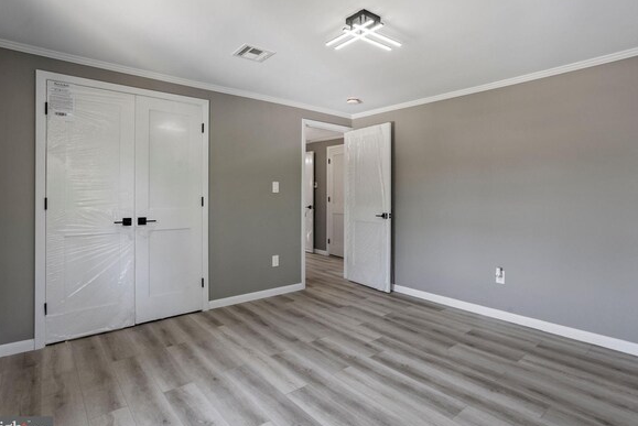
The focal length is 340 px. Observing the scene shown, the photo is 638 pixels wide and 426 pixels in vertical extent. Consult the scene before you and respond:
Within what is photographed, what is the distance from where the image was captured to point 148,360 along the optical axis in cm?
266

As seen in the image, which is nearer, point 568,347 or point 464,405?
point 464,405

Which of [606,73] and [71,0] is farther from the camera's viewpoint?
[606,73]

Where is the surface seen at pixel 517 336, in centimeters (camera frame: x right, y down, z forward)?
(178, 110, 306)

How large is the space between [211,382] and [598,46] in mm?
3743

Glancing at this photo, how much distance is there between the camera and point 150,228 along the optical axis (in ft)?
11.0

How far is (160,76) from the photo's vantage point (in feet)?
11.0

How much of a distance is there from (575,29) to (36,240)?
4303 millimetres

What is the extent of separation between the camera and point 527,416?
6.42ft

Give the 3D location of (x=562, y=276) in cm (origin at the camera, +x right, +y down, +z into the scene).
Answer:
(218, 57, 303)

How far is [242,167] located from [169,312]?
1.69 metres

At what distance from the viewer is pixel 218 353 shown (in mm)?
2755

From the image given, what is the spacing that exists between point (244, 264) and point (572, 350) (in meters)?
3.22

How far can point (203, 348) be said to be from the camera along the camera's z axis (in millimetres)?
2851

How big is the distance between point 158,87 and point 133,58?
42 centimetres

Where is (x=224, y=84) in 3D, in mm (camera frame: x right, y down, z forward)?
(-998, -1363, 3645)

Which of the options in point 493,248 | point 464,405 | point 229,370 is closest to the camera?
point 464,405

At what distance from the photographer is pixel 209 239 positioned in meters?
3.74

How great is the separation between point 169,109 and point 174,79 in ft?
1.01

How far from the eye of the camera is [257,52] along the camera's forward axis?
9.15 ft

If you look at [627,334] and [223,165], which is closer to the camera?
[627,334]

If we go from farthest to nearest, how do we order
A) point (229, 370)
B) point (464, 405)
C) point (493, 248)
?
point (493, 248) > point (229, 370) > point (464, 405)

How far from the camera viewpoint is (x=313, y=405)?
2082 mm
